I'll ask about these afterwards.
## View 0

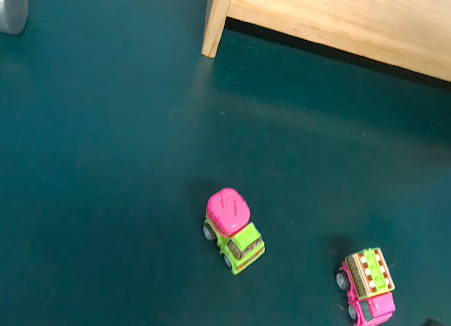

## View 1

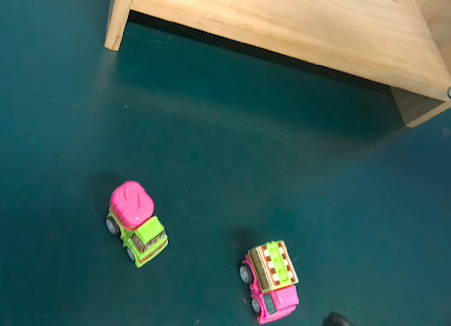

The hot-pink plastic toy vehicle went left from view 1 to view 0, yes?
no
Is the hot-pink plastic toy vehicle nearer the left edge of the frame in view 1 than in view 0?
yes
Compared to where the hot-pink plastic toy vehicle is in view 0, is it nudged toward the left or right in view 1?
left
